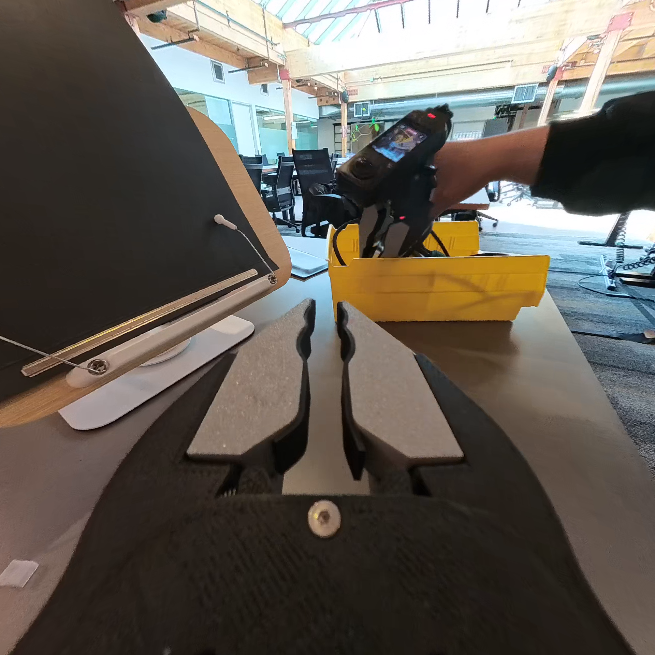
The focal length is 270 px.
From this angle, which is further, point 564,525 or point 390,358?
point 564,525

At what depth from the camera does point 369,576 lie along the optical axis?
4.3cm

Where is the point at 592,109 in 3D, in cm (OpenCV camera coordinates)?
(480.0, -395.2, 498.5)

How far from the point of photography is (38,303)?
0.19 metres

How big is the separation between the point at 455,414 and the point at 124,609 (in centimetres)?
7.5

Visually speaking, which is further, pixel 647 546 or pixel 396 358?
pixel 647 546

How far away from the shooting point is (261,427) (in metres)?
0.07

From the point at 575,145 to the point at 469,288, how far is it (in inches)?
6.65

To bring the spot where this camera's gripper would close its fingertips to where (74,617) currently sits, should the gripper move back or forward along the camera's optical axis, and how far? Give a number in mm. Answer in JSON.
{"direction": "back", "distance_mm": 111}

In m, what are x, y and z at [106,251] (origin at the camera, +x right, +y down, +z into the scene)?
(-0.184, -0.063, 0.229)

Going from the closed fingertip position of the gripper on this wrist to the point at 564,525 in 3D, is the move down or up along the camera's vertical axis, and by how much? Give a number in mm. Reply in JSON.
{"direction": "down", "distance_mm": 147}

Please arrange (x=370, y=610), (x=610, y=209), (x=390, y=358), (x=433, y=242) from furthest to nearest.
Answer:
(x=433, y=242) → (x=610, y=209) → (x=390, y=358) → (x=370, y=610)

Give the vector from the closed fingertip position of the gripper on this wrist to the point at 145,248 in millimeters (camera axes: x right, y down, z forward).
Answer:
(-166, -57, 99)

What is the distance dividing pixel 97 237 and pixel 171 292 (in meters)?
0.07

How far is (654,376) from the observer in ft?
4.44

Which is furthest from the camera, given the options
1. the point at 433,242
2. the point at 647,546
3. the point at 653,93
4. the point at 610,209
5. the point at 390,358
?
the point at 433,242

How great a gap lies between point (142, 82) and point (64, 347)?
294 mm

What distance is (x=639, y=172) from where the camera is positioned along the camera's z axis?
252 millimetres

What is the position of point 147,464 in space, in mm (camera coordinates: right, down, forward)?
(-41, 31, 62)

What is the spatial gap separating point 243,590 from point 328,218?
7.538 feet

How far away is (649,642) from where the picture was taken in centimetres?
13.9

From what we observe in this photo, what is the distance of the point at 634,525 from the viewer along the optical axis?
0.598 ft

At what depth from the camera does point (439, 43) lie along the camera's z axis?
16.103 ft

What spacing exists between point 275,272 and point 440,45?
7054 mm

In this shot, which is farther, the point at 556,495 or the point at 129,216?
the point at 129,216

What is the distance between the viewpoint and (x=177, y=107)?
1.039ft

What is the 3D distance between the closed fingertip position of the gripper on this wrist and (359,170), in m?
0.15
